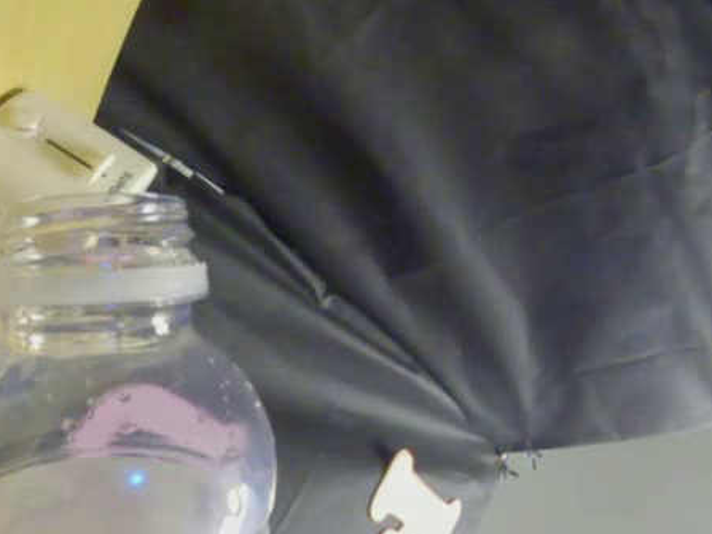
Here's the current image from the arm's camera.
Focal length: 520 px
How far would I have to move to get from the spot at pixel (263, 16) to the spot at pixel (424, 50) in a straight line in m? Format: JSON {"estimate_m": 0.266}
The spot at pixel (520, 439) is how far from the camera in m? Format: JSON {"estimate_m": 1.415}
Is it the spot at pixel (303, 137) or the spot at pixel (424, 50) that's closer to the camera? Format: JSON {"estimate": "spot at pixel (424, 50)"}
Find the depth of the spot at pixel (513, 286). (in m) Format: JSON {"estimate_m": 1.096}
